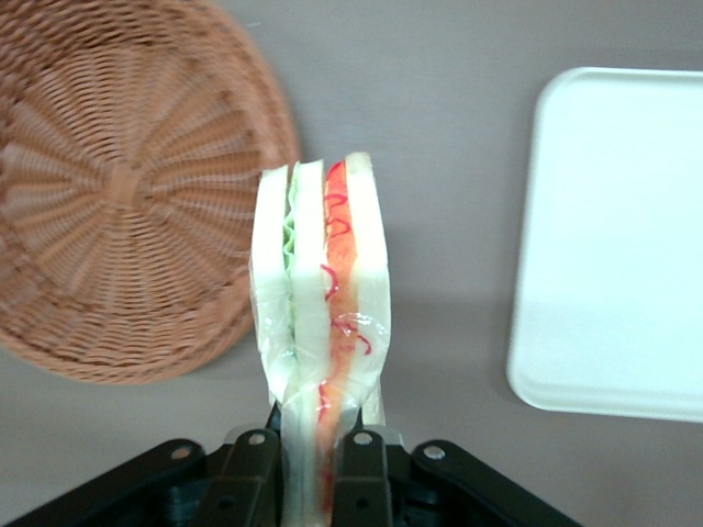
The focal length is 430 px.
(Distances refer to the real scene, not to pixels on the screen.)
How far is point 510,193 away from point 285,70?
200mm

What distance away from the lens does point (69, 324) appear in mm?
340

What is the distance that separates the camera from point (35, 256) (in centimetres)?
34.9

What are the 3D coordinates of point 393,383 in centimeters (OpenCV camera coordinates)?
(3.3, 9.7, 36.1)

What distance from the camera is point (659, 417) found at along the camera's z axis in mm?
347

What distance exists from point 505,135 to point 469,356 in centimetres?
17.9

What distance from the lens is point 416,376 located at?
0.36 meters

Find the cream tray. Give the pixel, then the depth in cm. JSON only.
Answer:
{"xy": [614, 243], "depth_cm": 33.2}

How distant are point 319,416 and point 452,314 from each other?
232mm

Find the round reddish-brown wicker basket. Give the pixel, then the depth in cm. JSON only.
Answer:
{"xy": [111, 187], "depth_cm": 33.7}

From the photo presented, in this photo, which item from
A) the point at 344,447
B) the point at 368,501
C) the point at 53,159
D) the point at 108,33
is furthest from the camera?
the point at 53,159

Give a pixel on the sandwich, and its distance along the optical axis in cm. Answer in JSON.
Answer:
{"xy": [320, 318], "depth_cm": 15.1}

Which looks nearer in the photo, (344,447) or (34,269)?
(344,447)

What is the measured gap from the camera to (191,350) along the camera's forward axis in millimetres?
312

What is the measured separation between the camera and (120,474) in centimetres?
10.1

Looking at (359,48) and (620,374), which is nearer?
(359,48)

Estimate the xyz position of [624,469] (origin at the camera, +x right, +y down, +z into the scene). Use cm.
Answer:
(23.0, 17.0, 36.0)

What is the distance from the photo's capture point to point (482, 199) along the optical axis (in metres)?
0.34

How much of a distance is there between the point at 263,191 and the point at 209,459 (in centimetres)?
10.7

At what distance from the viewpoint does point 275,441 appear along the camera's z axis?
0.381ft
